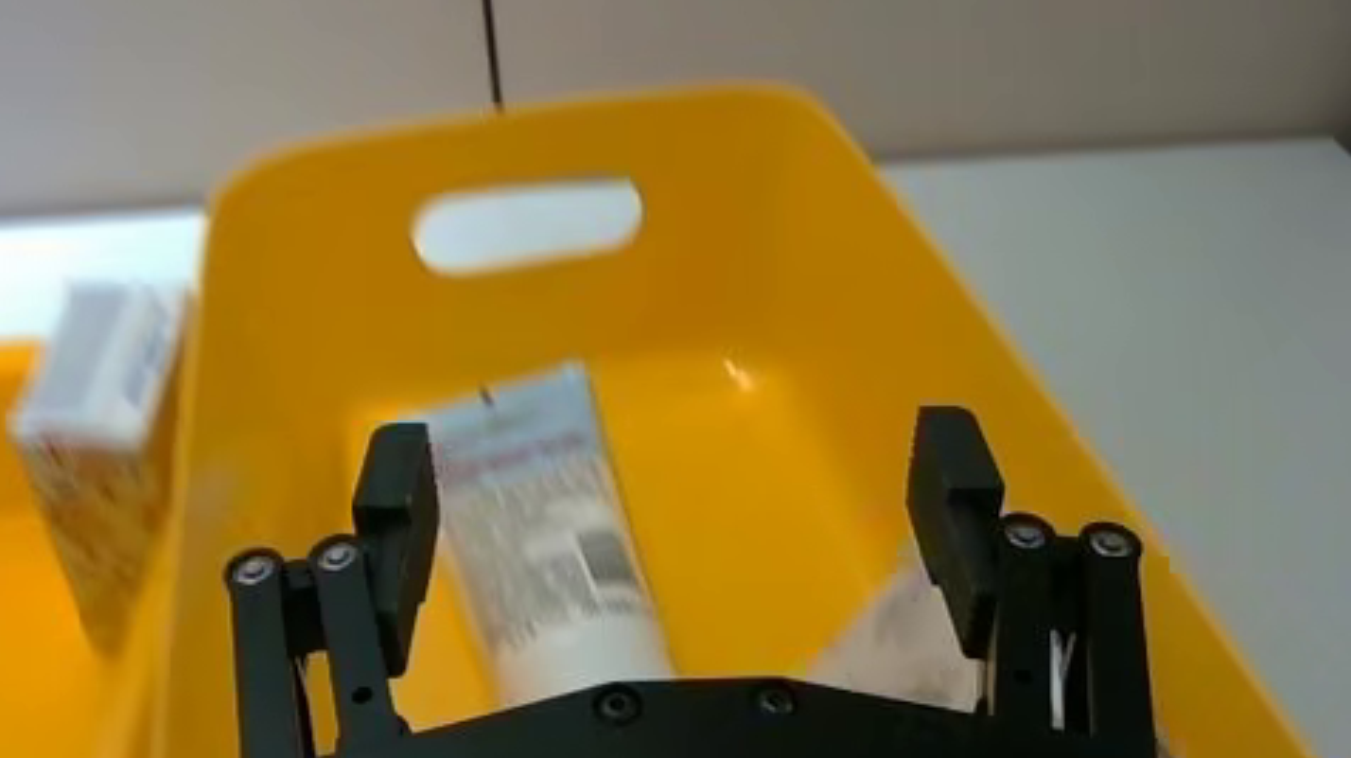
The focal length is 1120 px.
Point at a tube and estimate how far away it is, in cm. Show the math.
Pixel: (557, 543)
Opposite edges: (452, 568), (624, 518)
Size in the image = √((624 - 452)² + (568 - 518)²) = 179 px
Real size ≈ 5.4 cm
Depth = focal length · real size / size in the image = 1120 · 5.4 / 179 = 33.8 cm
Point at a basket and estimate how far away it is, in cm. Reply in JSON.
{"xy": [288, 191], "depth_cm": 33.5}
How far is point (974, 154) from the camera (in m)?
0.525
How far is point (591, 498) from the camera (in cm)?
35.2
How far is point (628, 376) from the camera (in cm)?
41.6
